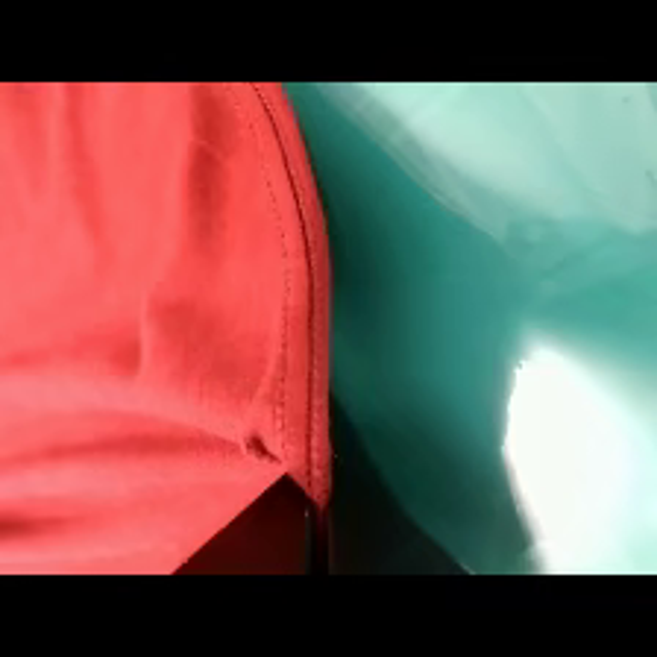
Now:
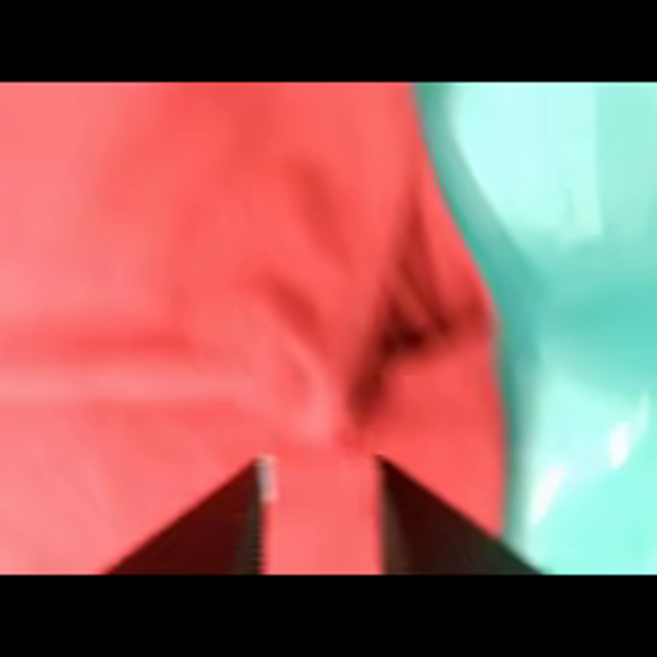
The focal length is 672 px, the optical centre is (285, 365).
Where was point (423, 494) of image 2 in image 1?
on the gripper
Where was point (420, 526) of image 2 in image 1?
on the gripper
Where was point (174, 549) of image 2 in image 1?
on the gripper
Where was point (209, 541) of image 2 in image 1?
on the gripper
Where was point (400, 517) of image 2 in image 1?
on the gripper
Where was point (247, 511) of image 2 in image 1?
on the gripper
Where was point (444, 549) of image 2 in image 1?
on the gripper
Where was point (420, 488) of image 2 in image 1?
on the gripper
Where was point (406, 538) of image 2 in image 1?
on the gripper
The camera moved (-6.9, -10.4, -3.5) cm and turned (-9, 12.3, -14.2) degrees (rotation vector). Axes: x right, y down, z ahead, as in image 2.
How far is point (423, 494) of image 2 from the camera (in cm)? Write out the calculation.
In image 1: it moves with the camera, so can't triangulate
Depth by eye ≈ 13.7 cm
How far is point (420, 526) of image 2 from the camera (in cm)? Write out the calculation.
In image 1: it moves with the camera, so can't triangulate
Depth by eye ≈ 12.2 cm
